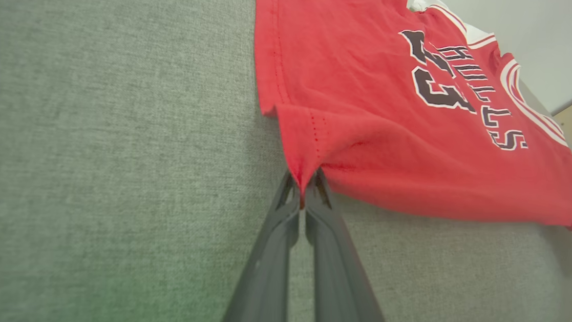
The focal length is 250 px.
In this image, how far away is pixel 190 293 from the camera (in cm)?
9.5

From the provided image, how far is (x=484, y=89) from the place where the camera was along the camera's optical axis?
280mm

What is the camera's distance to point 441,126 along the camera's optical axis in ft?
0.67

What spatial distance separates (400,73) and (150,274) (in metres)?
0.23

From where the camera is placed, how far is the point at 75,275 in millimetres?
85

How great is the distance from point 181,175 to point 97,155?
0.108ft

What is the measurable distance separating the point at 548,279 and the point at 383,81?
0.22 meters

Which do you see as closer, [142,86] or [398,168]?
[142,86]

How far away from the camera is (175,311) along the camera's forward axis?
91 mm

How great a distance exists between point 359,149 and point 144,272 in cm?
11.3

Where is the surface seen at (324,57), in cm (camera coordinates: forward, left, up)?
(18.7, -3.0, 7.8)

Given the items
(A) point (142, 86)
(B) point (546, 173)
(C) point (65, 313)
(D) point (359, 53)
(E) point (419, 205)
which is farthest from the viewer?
(B) point (546, 173)

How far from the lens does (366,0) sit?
10.20 inches

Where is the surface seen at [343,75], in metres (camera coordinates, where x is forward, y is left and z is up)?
(0.184, -0.044, 0.064)

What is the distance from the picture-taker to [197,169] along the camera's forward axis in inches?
4.50

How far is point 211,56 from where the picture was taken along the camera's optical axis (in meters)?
0.14

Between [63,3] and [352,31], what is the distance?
20.2cm

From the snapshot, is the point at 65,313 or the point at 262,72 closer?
the point at 65,313

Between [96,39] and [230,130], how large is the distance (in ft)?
0.26

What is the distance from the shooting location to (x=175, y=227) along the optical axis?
102 millimetres

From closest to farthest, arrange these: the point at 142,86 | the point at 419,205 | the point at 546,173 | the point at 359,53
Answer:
the point at 142,86 < the point at 419,205 < the point at 359,53 < the point at 546,173

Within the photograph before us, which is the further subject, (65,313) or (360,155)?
(360,155)

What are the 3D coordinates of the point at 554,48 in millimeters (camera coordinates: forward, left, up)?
(708, -863, 365)
